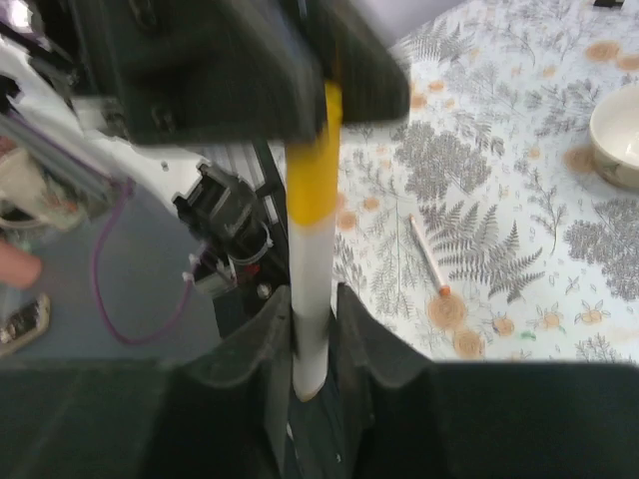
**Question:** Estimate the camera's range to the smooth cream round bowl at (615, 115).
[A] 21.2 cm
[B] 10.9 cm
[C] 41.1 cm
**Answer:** [C] 41.1 cm

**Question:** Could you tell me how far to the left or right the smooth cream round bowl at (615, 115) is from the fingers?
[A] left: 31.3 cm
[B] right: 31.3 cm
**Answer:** [B] right: 31.3 cm

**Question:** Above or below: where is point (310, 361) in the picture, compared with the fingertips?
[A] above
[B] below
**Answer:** [B] below

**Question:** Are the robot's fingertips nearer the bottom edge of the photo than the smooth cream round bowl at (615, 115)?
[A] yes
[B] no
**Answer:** [A] yes

